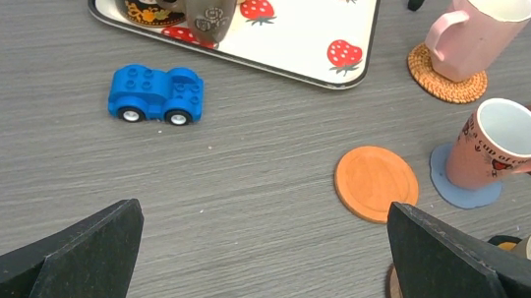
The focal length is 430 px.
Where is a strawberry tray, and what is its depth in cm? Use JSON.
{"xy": [301, 29], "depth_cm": 55.8}
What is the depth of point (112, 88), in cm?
43.3
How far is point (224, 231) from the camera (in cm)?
39.8
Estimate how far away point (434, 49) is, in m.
0.481
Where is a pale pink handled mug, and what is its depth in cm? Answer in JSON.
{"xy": [509, 135], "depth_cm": 42.1}
